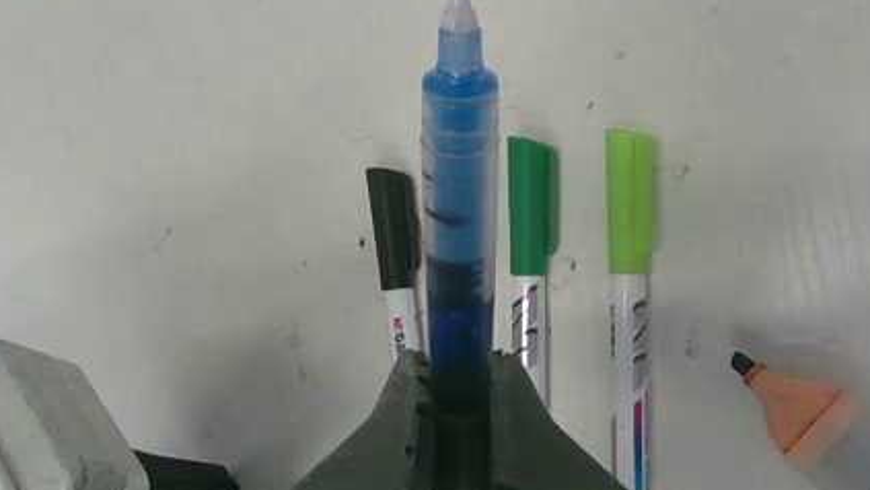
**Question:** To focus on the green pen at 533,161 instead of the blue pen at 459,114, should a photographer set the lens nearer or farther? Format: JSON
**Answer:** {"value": "farther"}

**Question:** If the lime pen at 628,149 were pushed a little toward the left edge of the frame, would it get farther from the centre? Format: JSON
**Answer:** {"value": "no"}

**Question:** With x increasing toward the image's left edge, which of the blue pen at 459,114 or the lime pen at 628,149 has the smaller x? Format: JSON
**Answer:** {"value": "the lime pen"}

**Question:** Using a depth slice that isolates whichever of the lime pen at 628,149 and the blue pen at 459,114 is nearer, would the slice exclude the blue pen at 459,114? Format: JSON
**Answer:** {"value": "no"}

